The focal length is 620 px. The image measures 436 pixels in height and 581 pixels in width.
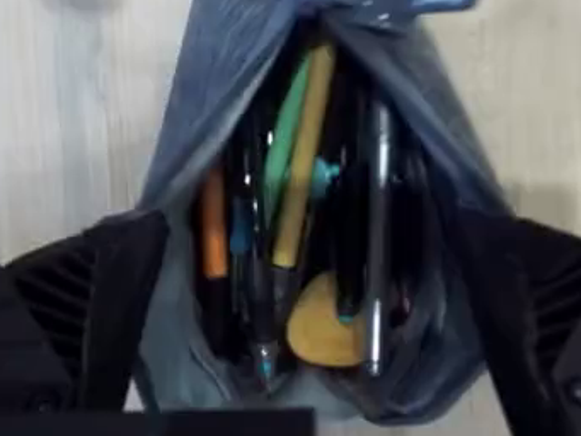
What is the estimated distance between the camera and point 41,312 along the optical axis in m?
0.165

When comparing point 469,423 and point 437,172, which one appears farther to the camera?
point 469,423

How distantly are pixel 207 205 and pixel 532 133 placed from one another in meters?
0.153

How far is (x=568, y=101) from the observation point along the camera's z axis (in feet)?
0.927

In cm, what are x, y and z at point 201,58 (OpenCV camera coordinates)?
(-3.2, -5.8, 22.3)

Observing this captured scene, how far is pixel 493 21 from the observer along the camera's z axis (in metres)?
0.281

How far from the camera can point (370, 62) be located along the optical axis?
195 millimetres

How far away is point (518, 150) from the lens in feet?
0.940

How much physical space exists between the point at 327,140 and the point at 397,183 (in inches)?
1.45

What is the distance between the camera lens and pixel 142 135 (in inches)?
11.68

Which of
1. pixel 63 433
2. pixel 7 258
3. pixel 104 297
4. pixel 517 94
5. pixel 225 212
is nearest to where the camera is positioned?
pixel 63 433

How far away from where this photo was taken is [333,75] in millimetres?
256

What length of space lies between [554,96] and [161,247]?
0.196 metres

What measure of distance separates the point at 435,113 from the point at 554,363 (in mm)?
88

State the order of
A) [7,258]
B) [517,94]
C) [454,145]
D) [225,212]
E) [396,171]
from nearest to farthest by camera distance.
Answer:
[454,145]
[396,171]
[225,212]
[517,94]
[7,258]

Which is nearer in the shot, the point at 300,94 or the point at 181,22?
the point at 300,94

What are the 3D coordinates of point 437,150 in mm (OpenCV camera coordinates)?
(47, -22, 199)

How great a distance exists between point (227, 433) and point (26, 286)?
88 millimetres

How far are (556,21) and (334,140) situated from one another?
12.0 centimetres

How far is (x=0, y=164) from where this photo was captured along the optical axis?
30.3cm

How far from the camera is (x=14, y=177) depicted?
30.3 cm

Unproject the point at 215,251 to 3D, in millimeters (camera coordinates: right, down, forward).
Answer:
(-31, 14, 262)

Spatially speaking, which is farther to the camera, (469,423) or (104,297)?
(469,423)
